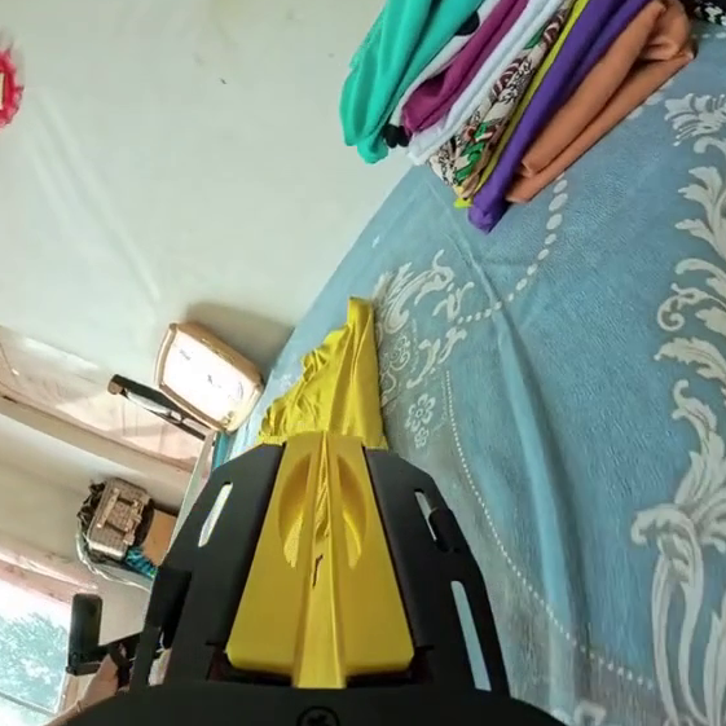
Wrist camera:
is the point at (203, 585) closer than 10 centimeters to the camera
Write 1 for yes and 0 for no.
1
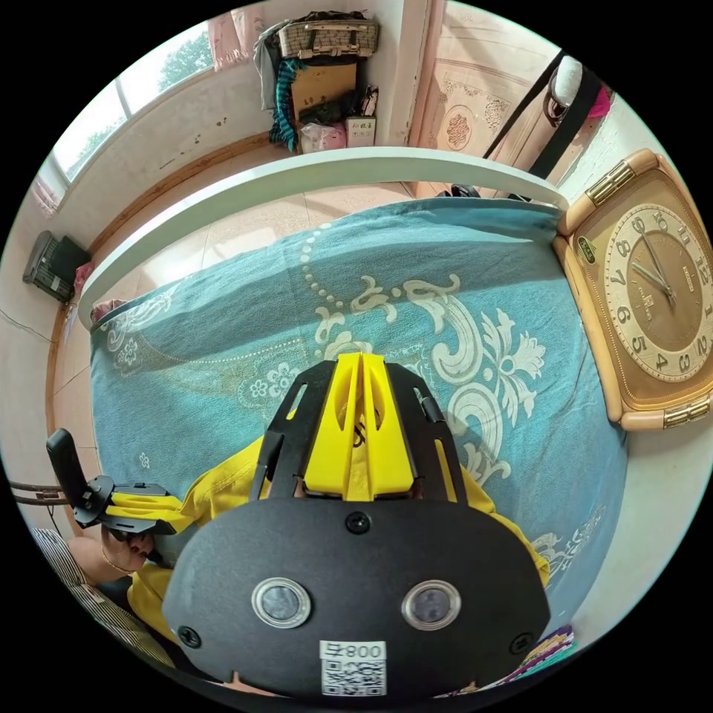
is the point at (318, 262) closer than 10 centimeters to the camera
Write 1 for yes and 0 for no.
0
